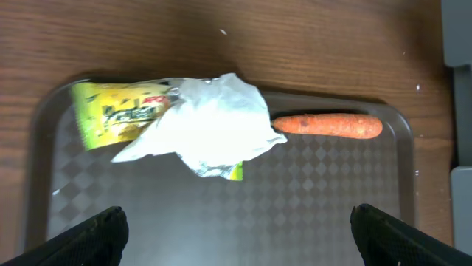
Robot self-check: advance 10 inches in gripper direction; still short of the white tissue?
=> No
For the white tissue, what's the left/right correction for the gripper?
=> Left by 0.8 inches
